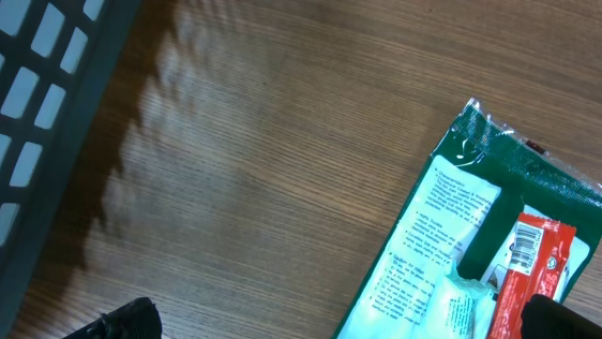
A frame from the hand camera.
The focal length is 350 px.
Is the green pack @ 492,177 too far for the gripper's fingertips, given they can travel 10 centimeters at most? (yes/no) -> yes
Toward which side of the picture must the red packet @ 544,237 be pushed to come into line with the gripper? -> left
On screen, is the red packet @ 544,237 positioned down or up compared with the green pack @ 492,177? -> down
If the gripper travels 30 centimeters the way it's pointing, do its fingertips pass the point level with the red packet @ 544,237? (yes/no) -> yes
